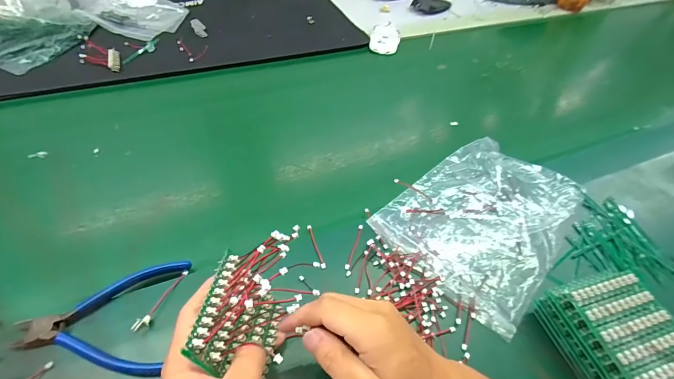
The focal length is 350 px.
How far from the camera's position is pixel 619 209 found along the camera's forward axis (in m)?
0.447

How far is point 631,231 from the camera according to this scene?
42.7cm

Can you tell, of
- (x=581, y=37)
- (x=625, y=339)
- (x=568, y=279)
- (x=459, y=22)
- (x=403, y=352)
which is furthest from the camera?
(x=581, y=37)

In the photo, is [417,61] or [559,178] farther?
[417,61]

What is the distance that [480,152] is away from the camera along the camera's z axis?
1.606ft

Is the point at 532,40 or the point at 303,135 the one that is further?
the point at 532,40

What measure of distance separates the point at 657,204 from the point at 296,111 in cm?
59.0

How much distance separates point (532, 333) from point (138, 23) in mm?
842

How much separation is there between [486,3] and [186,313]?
0.986m

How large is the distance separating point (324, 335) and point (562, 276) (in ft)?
0.933

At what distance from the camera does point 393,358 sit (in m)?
0.228

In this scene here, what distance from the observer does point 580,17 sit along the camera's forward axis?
3.071 feet

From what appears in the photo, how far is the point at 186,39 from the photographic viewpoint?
2.229 feet

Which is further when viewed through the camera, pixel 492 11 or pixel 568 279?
pixel 492 11

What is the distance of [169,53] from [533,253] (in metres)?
0.657

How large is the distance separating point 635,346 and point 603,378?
62 millimetres

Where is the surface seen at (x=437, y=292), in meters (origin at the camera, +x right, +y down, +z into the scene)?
(0.101, 0.104, 0.356)

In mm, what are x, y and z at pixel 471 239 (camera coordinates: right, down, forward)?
(152, 56, 400)

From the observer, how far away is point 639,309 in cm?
32.1

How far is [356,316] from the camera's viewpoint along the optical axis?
23.8 cm

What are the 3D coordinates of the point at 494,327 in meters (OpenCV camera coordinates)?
(0.151, 0.133, 0.340)

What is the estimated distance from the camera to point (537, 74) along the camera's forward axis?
3.491 ft

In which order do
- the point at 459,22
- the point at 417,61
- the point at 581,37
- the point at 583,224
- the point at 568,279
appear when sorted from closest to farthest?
the point at 568,279
the point at 583,224
the point at 417,61
the point at 459,22
the point at 581,37
